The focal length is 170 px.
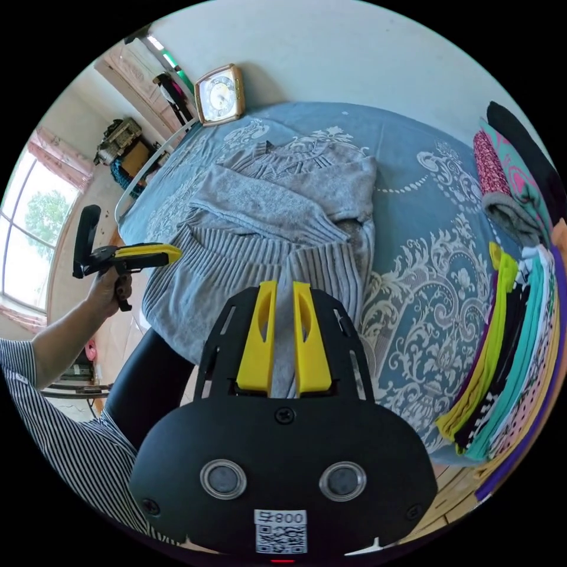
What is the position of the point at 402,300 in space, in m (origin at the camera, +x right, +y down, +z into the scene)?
(0.221, 0.024, 0.267)

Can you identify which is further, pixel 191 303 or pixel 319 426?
pixel 191 303

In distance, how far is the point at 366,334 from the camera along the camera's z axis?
271mm

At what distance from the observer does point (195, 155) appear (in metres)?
0.673

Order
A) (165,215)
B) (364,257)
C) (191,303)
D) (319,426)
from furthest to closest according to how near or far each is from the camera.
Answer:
(165,215)
(191,303)
(364,257)
(319,426)

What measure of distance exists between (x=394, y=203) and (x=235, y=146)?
0.707 m

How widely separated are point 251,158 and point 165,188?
570mm

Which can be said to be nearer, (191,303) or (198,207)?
(191,303)

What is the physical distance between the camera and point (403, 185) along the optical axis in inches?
12.57

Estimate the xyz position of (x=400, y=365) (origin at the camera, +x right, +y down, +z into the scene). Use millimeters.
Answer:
(207, 139, 237)

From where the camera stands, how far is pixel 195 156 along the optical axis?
66.5 cm

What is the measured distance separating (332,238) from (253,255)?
0.175m

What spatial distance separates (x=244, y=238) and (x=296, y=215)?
0.137 metres

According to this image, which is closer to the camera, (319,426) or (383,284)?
(319,426)

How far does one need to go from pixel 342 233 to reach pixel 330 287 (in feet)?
0.355

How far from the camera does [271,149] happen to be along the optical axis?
1.555 feet

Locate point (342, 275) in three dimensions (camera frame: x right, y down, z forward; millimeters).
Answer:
(101, -23, 283)

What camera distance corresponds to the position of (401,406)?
21.1cm

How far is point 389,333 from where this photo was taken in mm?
259

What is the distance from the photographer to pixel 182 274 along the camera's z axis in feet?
1.291

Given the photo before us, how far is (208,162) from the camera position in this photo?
1.941 feet

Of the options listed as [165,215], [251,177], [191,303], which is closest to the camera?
[191,303]

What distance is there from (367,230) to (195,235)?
1.436ft
